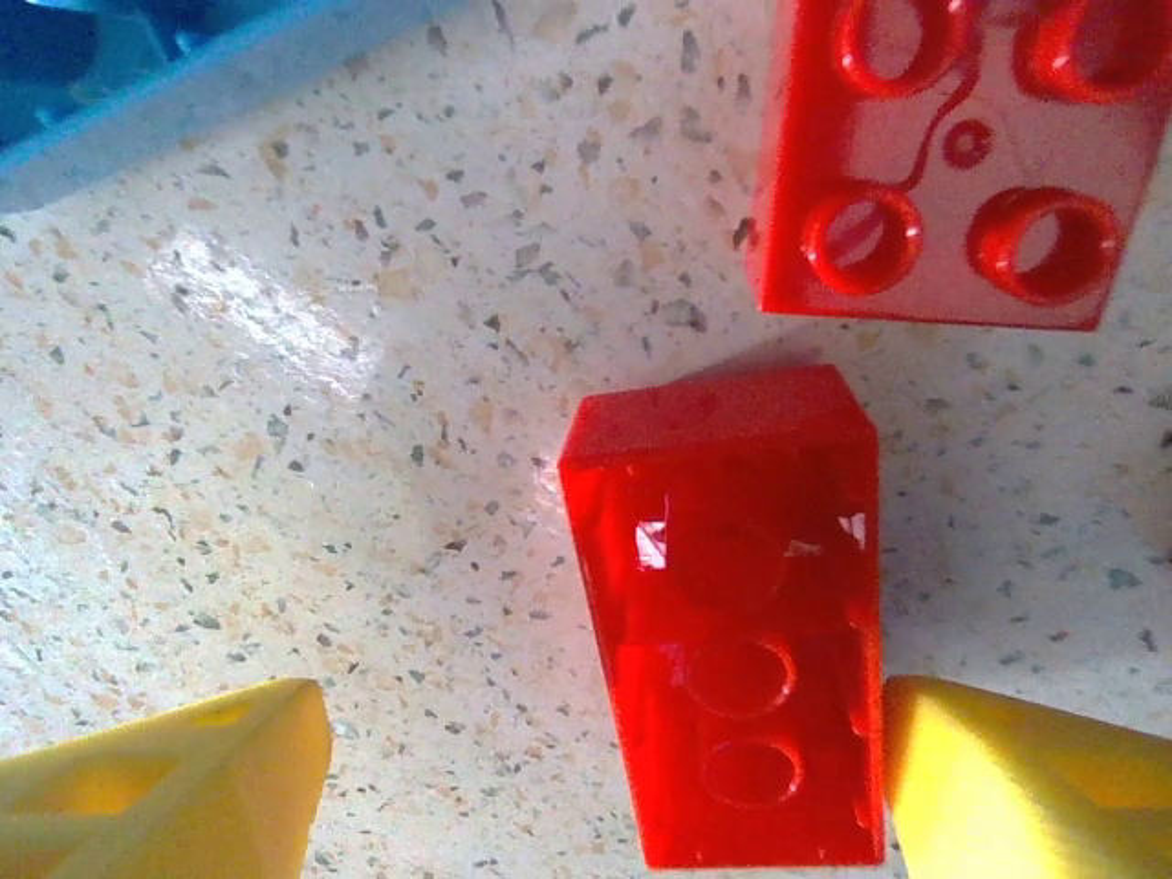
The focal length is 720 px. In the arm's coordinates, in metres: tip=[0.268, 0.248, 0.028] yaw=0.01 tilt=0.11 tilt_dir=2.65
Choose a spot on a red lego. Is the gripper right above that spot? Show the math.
Red lego: at (733, 621)
Where the gripper would land: (599, 713)
Error right in the picture ≈ 0.016 m
Error up in the picture ≈ 0.017 m
Picture right, in the arm's axes = (cos(yaw), sin(yaw)) = (cos(0.01), sin(0.01)) = (1.000, 0.010)
Picture up, in the arm's axes = (-sin(yaw), cos(yaw)) = (-0.010, 1.000)
Move = error right × picture right + error up × picture up = 0.016 × (1.000, 0.010) + 0.017 × (-0.010, 1.000) = (0.016, 0.017) m
Target = tip + move = (0.268, 0.248) + (0.016, 0.017) = (0.284, 0.265) m
Length of the move = √(0.016² + 0.017²) = 0.023 m
Lined up (within 0.02 m)? 0.023 ≥ 0.02, so no
